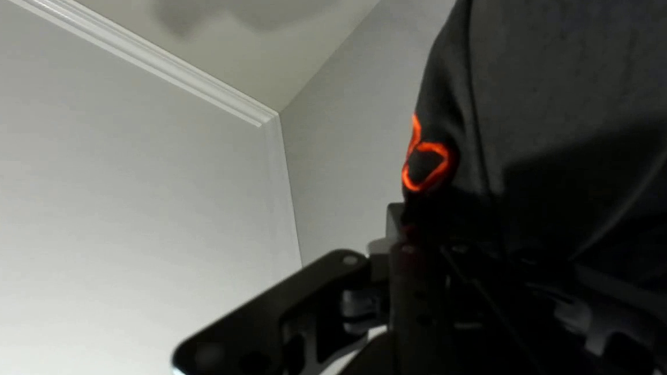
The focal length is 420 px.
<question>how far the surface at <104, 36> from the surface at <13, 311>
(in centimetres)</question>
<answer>78.8 centimetres</answer>
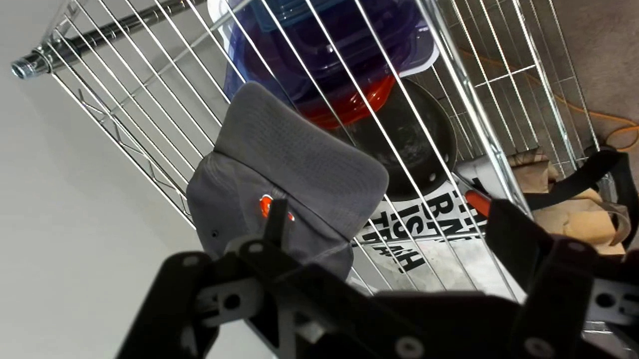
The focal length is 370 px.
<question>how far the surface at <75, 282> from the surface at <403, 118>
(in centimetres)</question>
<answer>57.3 centimetres</answer>
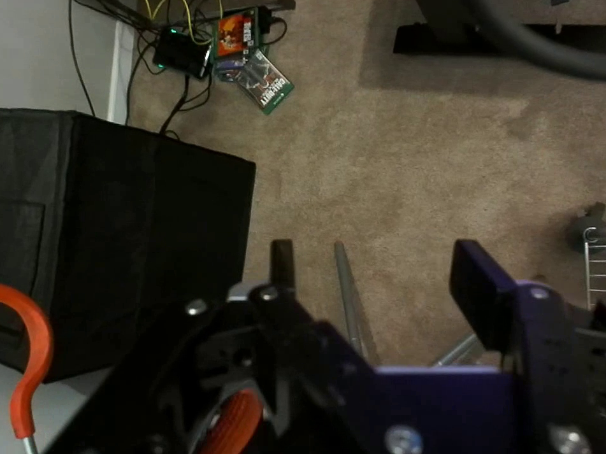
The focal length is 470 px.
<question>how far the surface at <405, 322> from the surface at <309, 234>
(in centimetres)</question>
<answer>40.9 centimetres</answer>
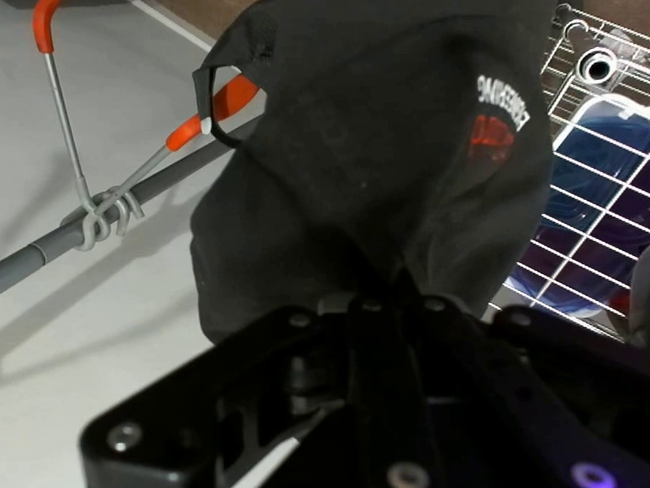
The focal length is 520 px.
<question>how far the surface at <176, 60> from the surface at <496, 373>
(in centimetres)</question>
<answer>149.8 centimetres</answer>
